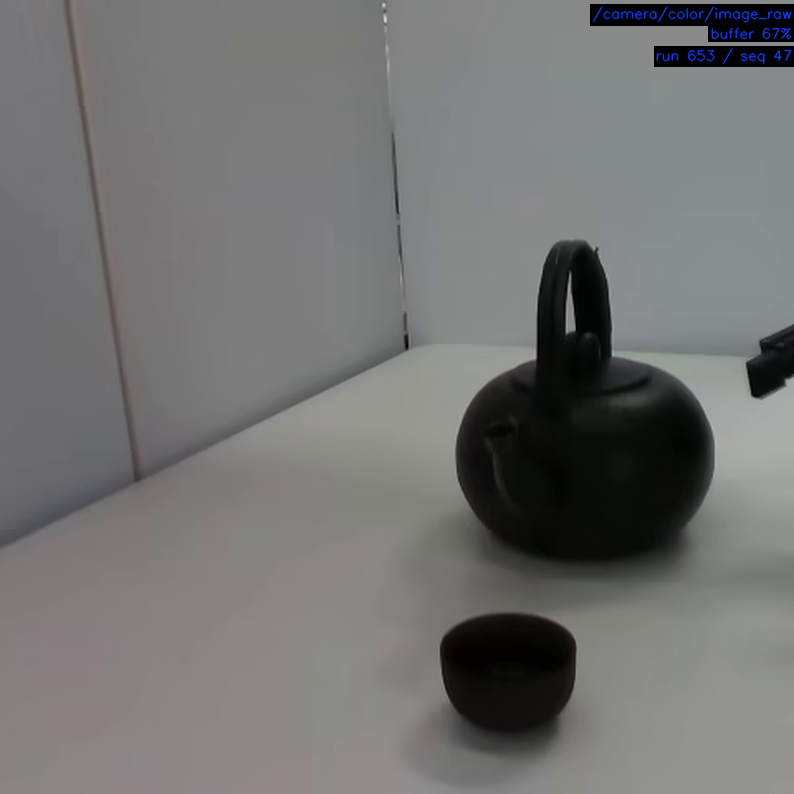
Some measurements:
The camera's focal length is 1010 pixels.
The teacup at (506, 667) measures 4.8cm across.
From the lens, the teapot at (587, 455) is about 47.1cm away.
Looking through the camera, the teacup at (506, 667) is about 39.2cm away.
